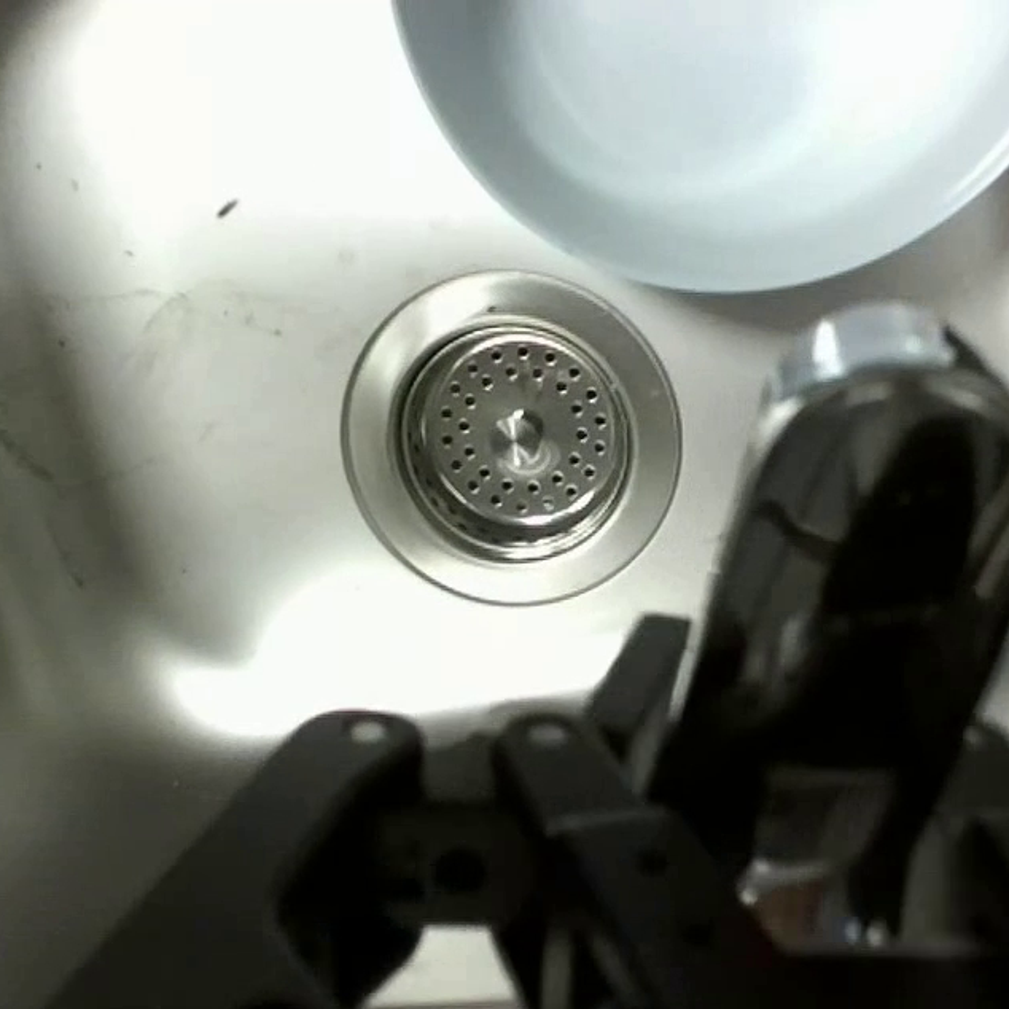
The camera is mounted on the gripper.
- would the round perforated drain strainer near (510, 411) be more than 20 centimetres across
- No
- Give me the range from the camera to the round perforated drain strainer near (510, 411). Roughly is fine. Tell me briefly.
- Approximately 40 centimetres.
